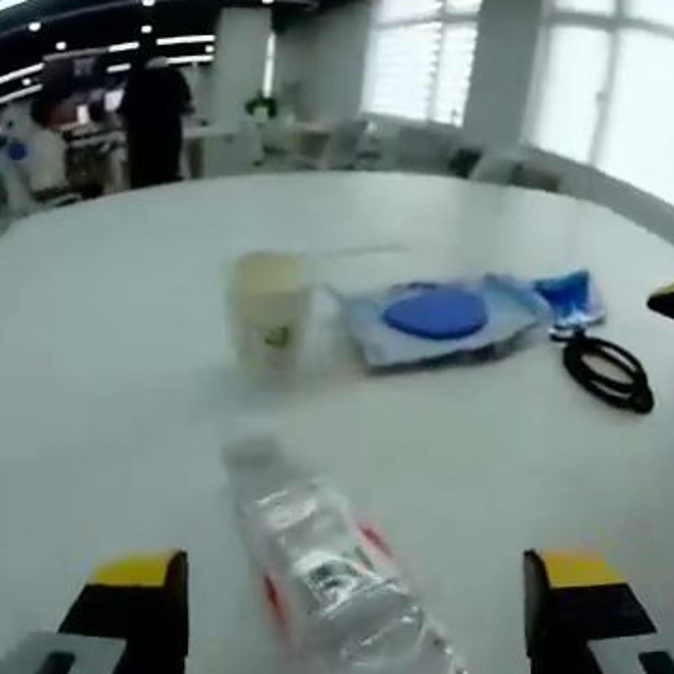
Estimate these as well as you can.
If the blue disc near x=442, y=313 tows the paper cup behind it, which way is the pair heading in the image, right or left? right
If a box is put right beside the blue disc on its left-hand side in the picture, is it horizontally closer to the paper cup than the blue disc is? yes
